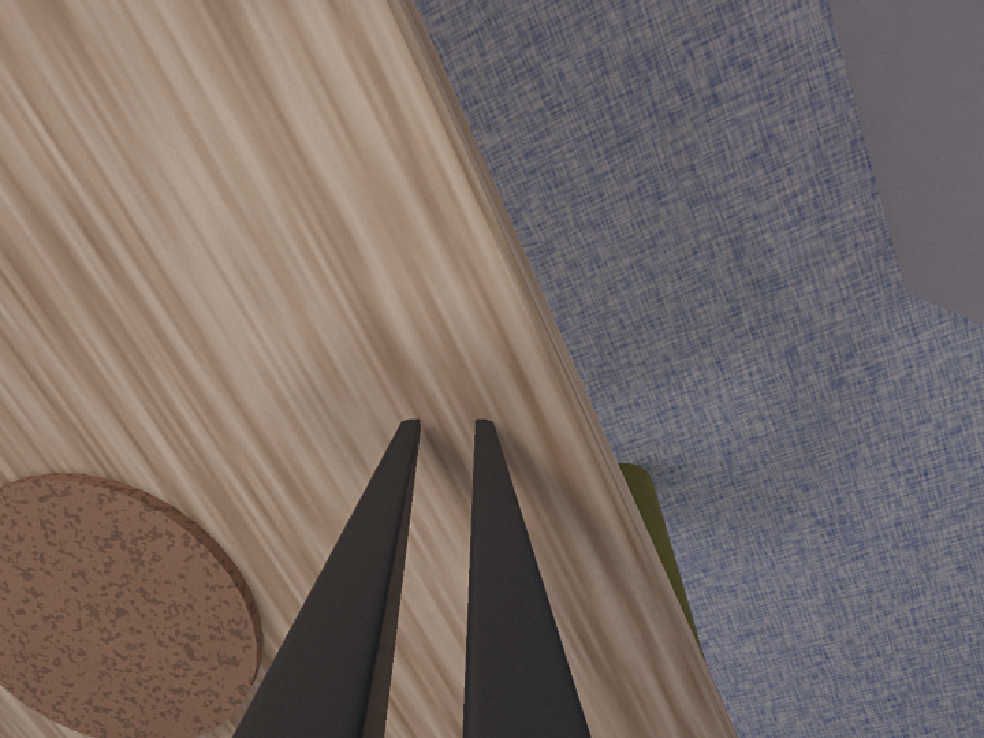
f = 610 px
How far is the surface at 84,245 beyond where the jaws currently end, along the gripper axis, in cm? A rough figure will do.
~2 centimetres.
Does the coaster at 120,611 lie closer than 6 centimetres to the tips of the claw? Answer yes or no.
No.
How far away is the surface at 17,278 from the hand's fingertips, in cm? A rough figure will do.
~11 centimetres.
Exercise: find the lateral displacement from the fingertips to the surface at 84,245. (in cm) A rough figure will do.
8 centimetres to the left.
left shift needed to align gripper with the surface at 234,403? Answer yes or no.
Yes.
